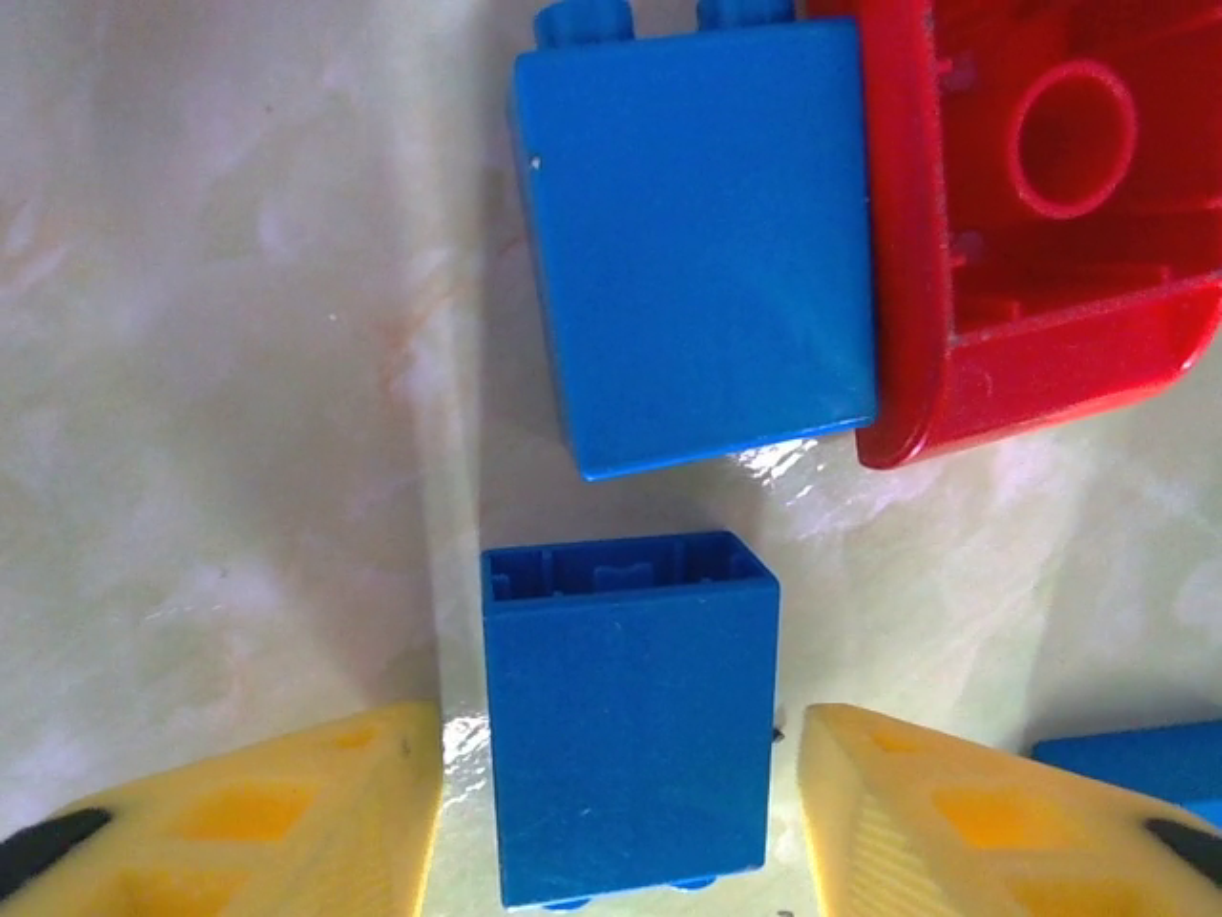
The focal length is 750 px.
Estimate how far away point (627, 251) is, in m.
0.069
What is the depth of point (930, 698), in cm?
10.8
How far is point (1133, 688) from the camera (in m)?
0.115
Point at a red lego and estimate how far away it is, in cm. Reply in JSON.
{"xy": [1045, 132], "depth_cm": 6.8}
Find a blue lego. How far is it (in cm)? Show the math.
Location: (631, 650)
Opposite edges: (492, 729), (772, 711)
Apparent span = sqrt((772 - 492)**2 + (729 - 711)**2) = 281 px
True span ~ 3.1 cm
Depth = focal length * true span / apparent span = 750 * 3.1 / 281 = 8.3 cm
